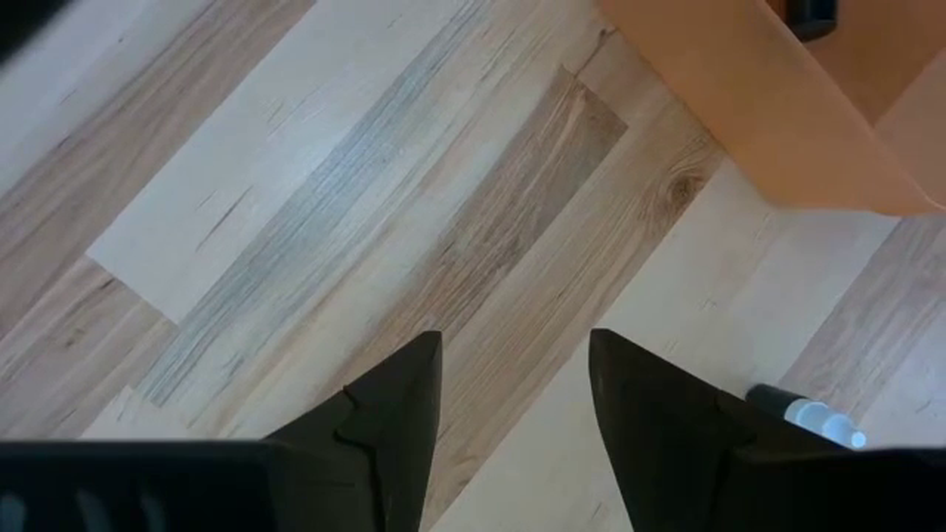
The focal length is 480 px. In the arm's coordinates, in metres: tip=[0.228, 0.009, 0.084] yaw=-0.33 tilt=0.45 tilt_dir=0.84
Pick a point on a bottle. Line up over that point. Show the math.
Bottle: pixel (806, 413)
Where the gripper would land: (460, 330)
Error right in the picture ≈ 0.133 m
Error up in the picture ≈ -0.033 m
Picture right, in the arm's axes = (cos(yaw), sin(yaw)) = (cos(-0.33), sin(-0.33)) = (0.946, -0.324)
Picture up, in the arm's axes = (-sin(yaw), cos(yaw)) = (0.324, 0.946)
Move = error right × picture right + error up × picture up = 0.133 × (0.946, -0.324) + (-0.033) × (0.324, 0.946) = (0.115, -0.074) m
New position = tip + move = (0.228, 0.009) + (0.115, -0.074) = (0.343, -0.065) m
Length of the move = √(0.115² + (-0.074)²) = 0.137 m
Lined up already (within 0.02 m)? 0.137 ≥ 0.02, so no
